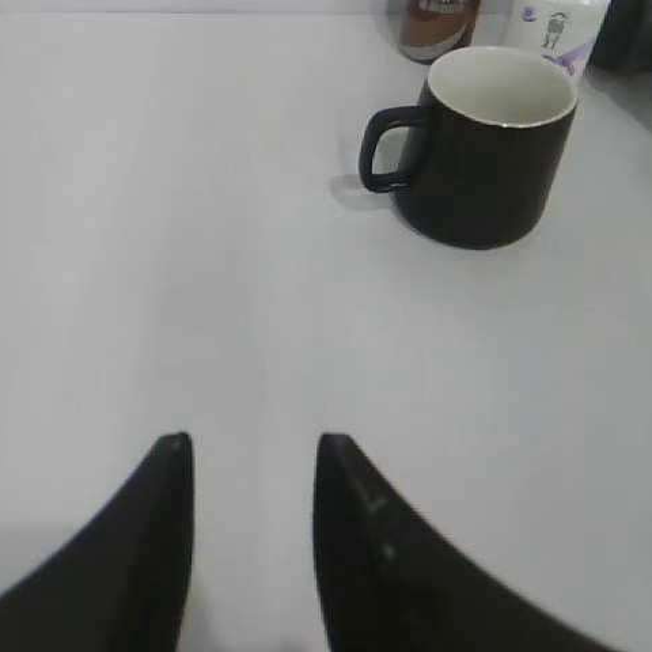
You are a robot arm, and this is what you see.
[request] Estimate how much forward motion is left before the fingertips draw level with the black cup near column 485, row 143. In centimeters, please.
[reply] 26.3
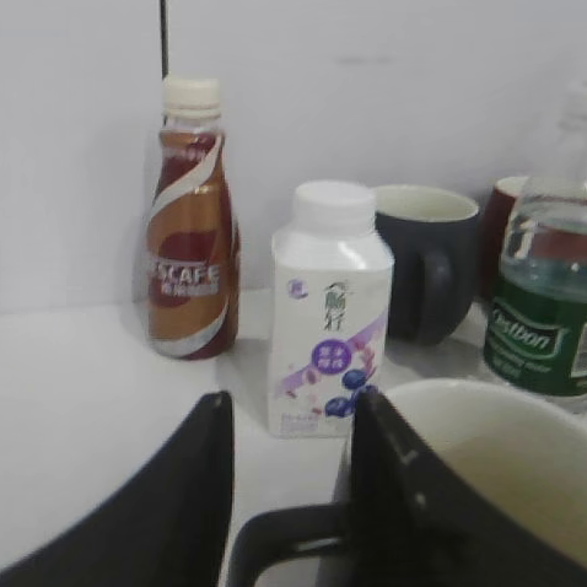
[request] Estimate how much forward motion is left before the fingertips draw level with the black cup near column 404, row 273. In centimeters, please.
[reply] 24.4
